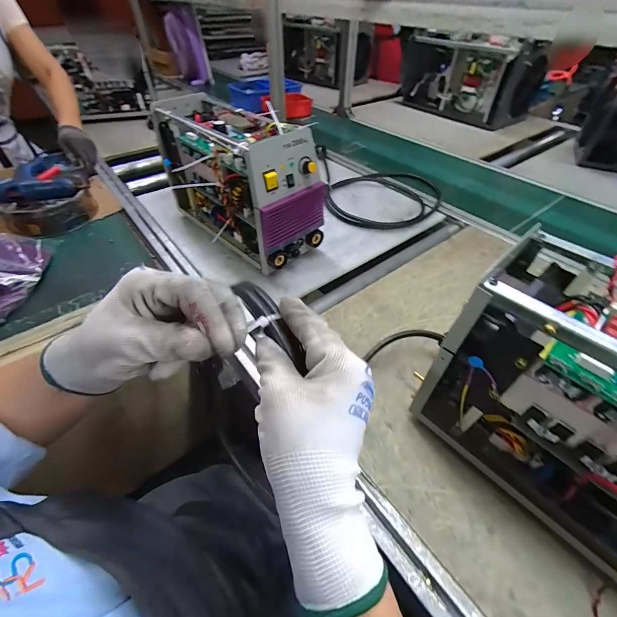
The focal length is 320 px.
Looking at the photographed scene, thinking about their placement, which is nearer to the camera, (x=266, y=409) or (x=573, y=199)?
(x=266, y=409)

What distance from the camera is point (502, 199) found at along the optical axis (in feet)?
3.05

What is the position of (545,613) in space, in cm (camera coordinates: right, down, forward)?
(22.5, 28.9, 29.9)

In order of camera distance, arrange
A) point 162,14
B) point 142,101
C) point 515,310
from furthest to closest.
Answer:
1. point 162,14
2. point 142,101
3. point 515,310

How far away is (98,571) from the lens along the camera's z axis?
0.649 feet

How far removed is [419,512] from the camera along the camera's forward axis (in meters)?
0.35

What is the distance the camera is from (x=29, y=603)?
16.8cm

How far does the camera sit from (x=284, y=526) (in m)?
0.16

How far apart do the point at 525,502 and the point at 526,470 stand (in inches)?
1.47

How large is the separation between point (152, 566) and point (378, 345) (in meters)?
0.36

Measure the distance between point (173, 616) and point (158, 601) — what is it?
0.01 meters

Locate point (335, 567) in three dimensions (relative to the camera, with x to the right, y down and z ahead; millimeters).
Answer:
(13, 125, 151)

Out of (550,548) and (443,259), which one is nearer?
(550,548)

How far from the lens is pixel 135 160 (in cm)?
103.4

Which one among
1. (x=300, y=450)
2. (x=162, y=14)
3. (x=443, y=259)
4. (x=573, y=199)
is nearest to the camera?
(x=300, y=450)

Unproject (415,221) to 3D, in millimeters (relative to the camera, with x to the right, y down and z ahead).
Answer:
(262, -214, 774)

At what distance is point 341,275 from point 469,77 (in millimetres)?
1270

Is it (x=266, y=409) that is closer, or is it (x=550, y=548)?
(x=266, y=409)

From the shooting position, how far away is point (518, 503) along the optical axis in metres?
0.36

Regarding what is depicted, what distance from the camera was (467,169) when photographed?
0.97 m

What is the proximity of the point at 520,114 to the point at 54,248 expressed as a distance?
5.769 ft

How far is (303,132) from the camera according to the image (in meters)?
0.54

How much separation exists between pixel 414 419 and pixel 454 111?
1555 millimetres
